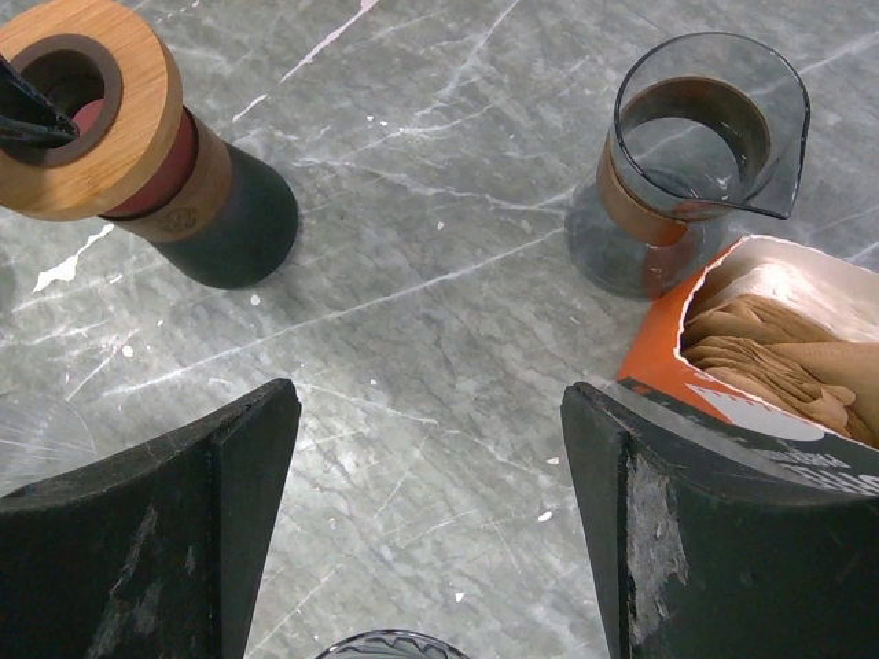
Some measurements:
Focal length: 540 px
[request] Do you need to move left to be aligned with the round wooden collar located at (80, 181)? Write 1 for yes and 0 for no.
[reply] 1
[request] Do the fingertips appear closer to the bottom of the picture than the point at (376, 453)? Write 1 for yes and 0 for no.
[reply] 0.
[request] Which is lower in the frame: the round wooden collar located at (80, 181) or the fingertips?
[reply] The fingertips.
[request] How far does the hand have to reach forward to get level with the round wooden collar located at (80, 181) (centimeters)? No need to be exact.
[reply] Around 10 cm.
